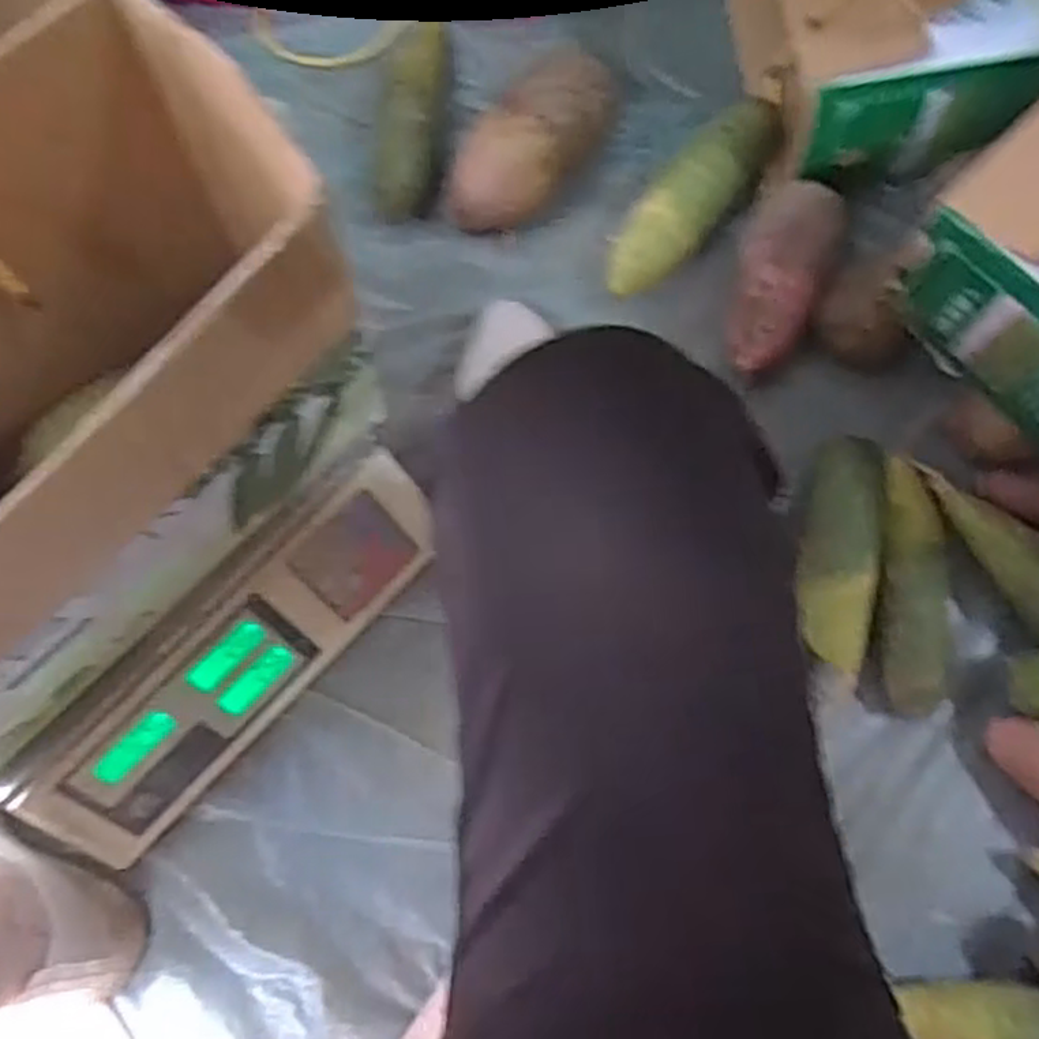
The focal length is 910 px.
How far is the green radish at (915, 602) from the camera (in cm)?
68.1
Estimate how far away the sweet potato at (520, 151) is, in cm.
72.7
